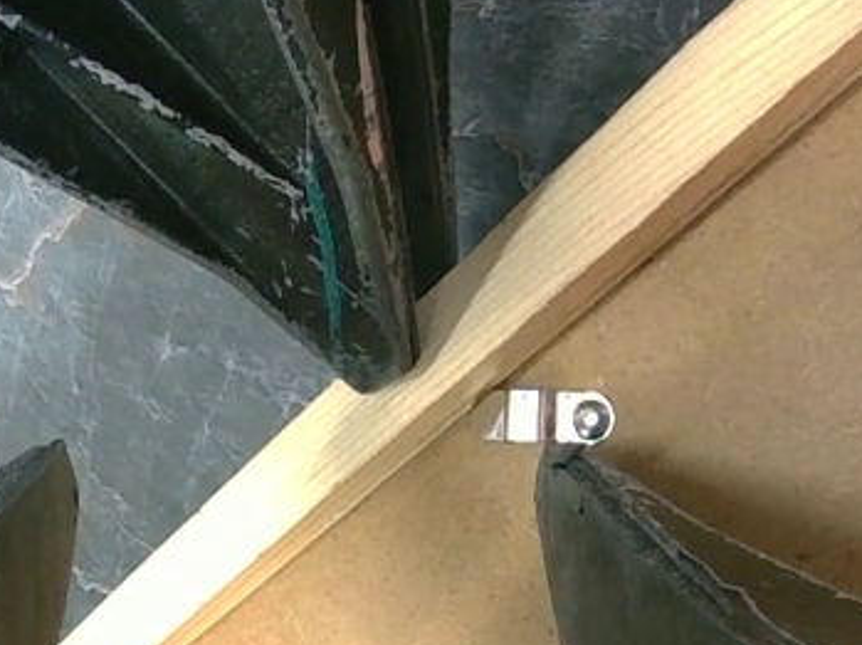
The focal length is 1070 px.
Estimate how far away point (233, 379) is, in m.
0.218
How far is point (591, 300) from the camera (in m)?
0.150
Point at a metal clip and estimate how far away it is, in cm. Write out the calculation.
Position in the image: (542, 416)
Edge pixels: (497, 416), (613, 416)
Apparent span = 613 - 497 = 116 px
Real span ≈ 1.7 cm
Distance = focal length × real span / apparent span = 1070 × 1.7 / 116 = 15.7 cm
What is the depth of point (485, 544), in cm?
16.2
